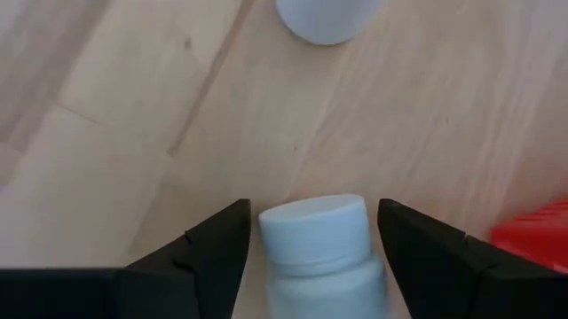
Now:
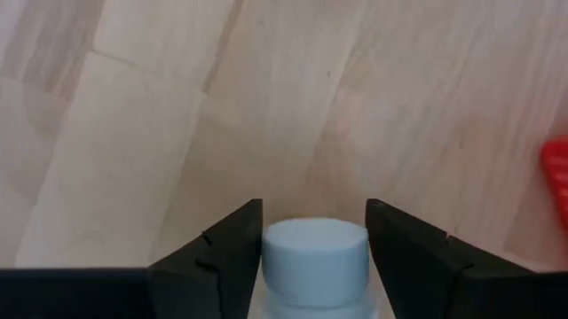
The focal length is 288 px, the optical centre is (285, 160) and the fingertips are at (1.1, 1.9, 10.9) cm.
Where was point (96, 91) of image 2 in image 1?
[55, 144]
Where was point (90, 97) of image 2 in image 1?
[47, 148]
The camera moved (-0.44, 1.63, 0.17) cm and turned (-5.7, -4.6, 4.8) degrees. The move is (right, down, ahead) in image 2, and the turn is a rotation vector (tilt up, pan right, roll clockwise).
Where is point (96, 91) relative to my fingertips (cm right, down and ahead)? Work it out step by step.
Same point in image 1: (55, 144)
Lens distortion: small
With the camera's turn undone = (55, 144) rotated by (5.7, 4.6, -4.8) degrees = (88, 134)
Parallax in y = 134 - 91 = 43 px
Pixels from centre = 134 - 160 = -26 px
Depth = (focal length × move down - pixels from centre × move ahead) / parallax = (288 × 1.63 - (-26) × 0.17) / 43 = (469.44 - (-4.42)) / 43 = 473.86 / 43 = 11.0 cm
Right of the camera = (x - centre x) × depth / focal length = (96 - 285) × 11.0 / 288 = -7.2 cm
Down from the camera = (y - centre y) × depth / focal length = (91 - 160) × 11.0 / 288 = -2.6 cm
From the fingertips = (right, down, depth) - fingertips = (-7.2, -2.6, 11.0) - (1.1, 1.9, 10.9) = (-8.3, -4.5, 0.1) cm
Would closing now pinch that exact spot? no
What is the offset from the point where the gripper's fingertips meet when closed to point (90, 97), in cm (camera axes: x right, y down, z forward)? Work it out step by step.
Same point in image 1: (47, 148)
Lens distortion: small
With the camera's turn undone = (47, 148) rotated by (5.7, 4.6, -4.8) degrees = (81, 139)
Parallax in y = 139 - 97 = 42 px
Pixels from centre = 139 - 160 = -21 px
Depth = (focal length × move down - pixels from centre × move ahead) / parallax = (288 × 1.63 - (-21) × 0.17) / 42 = (469.44 - (-3.57)) / 42 = 473.01 / 42 = 11.3 cm
Right of the camera ≈ -7.8 cm
Down from the camera ≈ -2.5 cm
From the fingertips = (right, down, depth) - fingertips = (-7.8, -2.5, 11.3) - (1.1, 1.9, 10.9) = (-8.9, -4.4, 0.4) cm
Would closing now pinch that exact spot? no
